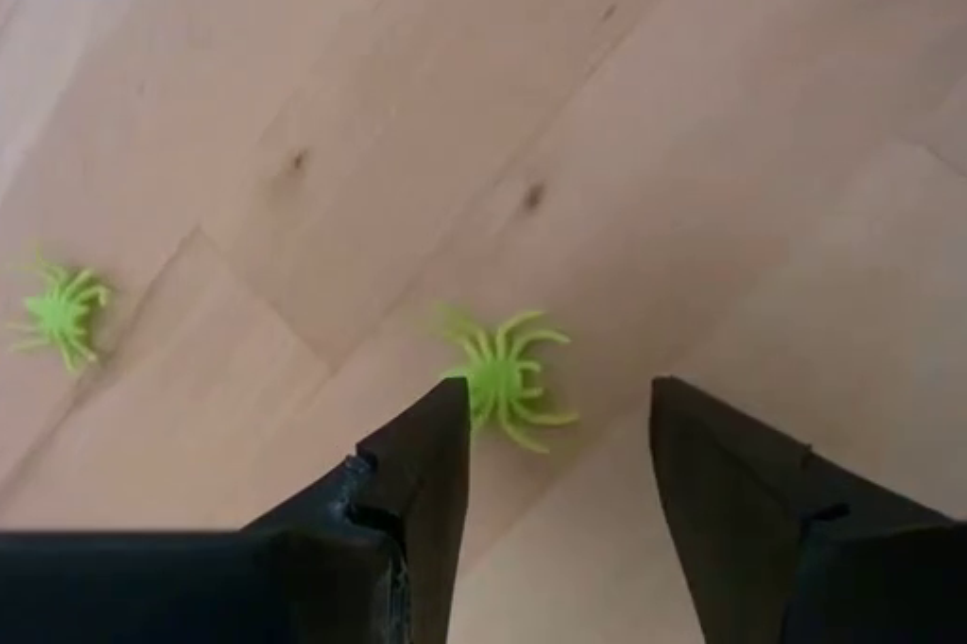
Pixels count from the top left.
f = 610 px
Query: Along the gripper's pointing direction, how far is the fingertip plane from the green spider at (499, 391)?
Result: 0.7 centimetres forward.
